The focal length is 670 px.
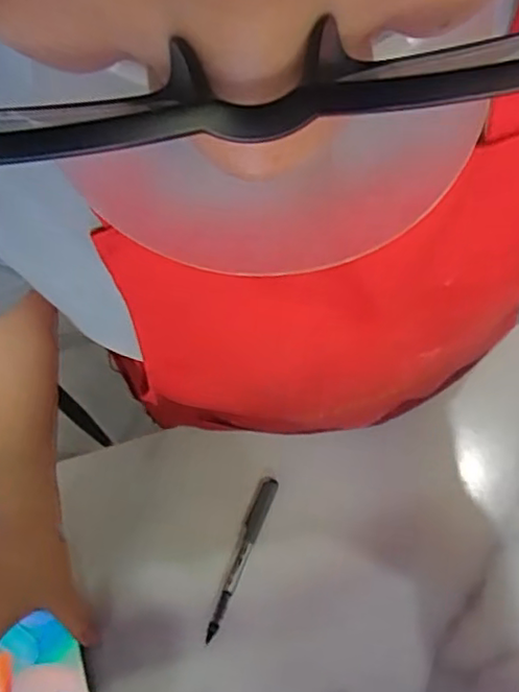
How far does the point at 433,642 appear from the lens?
1.772ft

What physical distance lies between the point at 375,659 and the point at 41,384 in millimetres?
353

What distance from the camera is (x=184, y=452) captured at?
620mm

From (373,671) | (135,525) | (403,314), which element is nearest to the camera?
(403,314)

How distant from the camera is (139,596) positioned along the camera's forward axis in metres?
0.567

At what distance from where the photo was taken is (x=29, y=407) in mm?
508

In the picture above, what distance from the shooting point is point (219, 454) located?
618 millimetres

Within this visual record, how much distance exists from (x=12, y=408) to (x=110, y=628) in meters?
0.206

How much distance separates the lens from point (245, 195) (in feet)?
0.609

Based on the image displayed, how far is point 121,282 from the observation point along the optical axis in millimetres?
334

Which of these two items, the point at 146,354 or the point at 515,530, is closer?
the point at 146,354

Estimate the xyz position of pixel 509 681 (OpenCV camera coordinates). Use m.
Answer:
(0.201, 0.270, 0.516)

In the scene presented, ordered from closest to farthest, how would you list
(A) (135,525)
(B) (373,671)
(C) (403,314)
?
(C) (403,314)
(B) (373,671)
(A) (135,525)

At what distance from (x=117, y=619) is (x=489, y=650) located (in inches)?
12.23

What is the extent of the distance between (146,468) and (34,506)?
0.121 metres

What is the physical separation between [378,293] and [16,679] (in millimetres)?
432

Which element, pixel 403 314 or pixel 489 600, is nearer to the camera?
pixel 403 314

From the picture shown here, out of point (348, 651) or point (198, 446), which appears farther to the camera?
point (198, 446)

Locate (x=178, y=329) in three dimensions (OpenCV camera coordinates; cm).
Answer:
(-4.4, -0.9, 36.0)

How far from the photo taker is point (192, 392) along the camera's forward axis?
405 millimetres

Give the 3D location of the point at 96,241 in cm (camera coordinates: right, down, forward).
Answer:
(-7.4, -4.7, 30.9)

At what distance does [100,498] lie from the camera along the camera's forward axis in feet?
1.954

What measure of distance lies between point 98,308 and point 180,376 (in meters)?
0.063
